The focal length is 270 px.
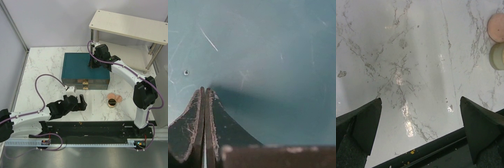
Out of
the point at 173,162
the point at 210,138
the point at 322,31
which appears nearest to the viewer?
the point at 173,162

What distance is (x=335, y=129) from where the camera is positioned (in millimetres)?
142

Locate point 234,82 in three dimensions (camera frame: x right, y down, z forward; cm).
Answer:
(-1.0, -0.1, 14.9)

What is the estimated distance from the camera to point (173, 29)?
0.501ft

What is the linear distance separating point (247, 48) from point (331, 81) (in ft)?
0.149

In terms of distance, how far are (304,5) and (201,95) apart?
0.069m

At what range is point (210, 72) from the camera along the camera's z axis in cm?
15.1

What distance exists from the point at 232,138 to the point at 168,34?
9.3 centimetres

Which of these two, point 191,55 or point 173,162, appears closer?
point 173,162

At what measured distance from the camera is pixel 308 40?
0.139 m

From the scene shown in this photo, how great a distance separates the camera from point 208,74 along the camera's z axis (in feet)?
0.497

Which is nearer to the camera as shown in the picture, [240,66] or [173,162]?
[173,162]

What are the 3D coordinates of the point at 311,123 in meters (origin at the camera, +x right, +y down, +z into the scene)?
(0.029, 0.020, 0.144)

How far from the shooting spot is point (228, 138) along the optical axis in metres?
0.084

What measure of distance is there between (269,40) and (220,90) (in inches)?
1.51

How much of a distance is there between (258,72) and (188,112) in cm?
5.1

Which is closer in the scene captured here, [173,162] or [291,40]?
[173,162]

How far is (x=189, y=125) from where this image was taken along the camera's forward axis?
94 millimetres

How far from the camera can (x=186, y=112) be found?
108mm

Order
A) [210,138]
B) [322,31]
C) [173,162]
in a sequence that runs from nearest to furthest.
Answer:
1. [173,162]
2. [210,138]
3. [322,31]

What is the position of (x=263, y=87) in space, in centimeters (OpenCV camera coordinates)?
(0.6, 0.2, 14.6)

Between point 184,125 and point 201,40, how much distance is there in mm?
69

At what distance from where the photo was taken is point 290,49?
0.142 meters
